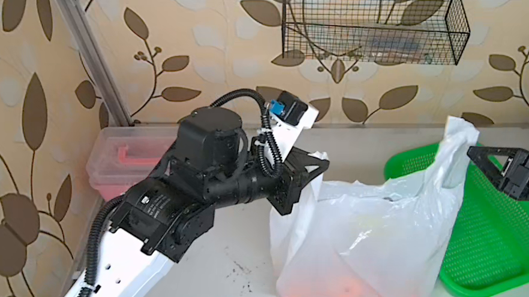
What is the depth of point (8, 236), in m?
0.808
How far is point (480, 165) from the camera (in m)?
0.644
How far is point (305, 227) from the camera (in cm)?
69.1
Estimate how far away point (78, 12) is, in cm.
99.6
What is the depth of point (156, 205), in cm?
44.9
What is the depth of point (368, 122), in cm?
127.5
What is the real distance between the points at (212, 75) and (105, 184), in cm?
37.8
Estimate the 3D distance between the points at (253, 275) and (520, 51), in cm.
83.4
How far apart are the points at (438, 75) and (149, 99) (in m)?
0.776
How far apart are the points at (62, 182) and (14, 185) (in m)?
0.164
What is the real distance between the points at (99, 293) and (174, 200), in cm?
11.0
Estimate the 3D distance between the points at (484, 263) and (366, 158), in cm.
34.7
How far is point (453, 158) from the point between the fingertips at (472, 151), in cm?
3.0
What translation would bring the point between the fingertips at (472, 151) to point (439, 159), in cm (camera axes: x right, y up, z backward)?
-4.6, -1.2, -1.6
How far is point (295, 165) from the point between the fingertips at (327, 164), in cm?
9.0
